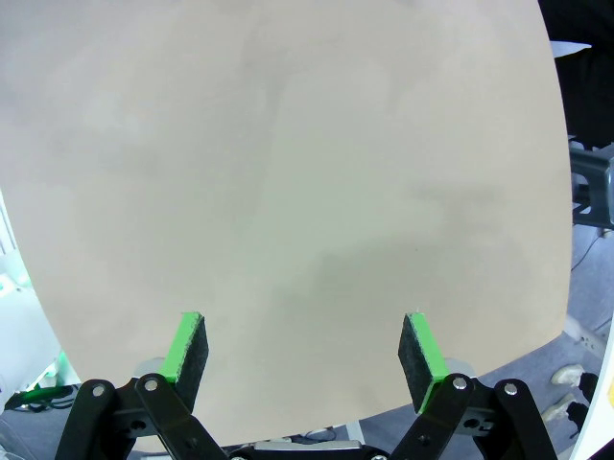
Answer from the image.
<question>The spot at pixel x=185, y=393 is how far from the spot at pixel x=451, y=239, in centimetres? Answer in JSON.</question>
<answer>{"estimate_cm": 28.2}</answer>
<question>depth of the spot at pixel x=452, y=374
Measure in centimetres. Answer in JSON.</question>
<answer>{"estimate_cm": 9.2}</answer>
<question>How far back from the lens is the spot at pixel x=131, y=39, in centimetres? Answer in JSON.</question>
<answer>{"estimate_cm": 23.5}</answer>
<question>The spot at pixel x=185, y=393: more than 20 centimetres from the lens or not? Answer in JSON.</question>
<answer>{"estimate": false}</answer>
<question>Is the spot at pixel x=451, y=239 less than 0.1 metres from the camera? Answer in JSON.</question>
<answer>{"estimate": false}</answer>
